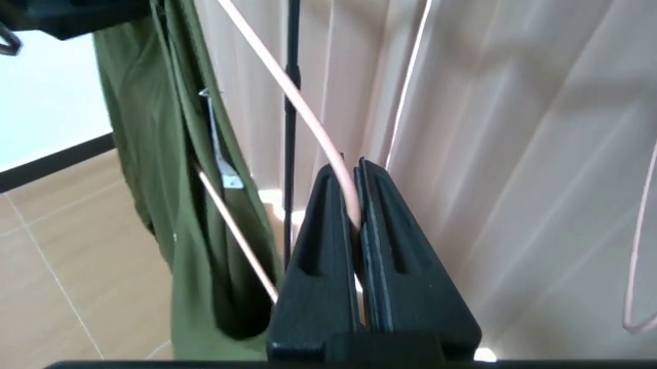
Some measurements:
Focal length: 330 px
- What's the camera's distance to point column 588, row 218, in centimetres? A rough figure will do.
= 64
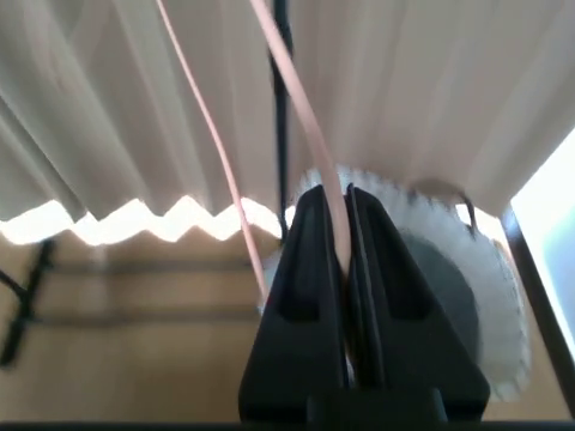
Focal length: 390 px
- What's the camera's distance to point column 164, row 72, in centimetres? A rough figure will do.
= 82
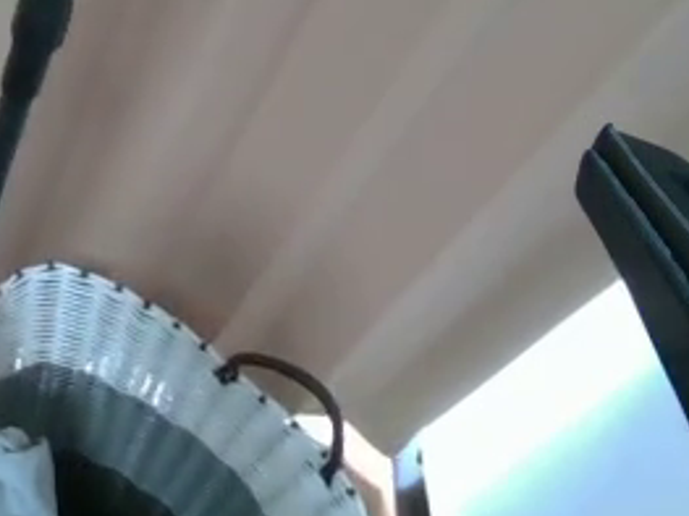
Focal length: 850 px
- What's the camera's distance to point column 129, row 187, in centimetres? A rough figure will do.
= 101
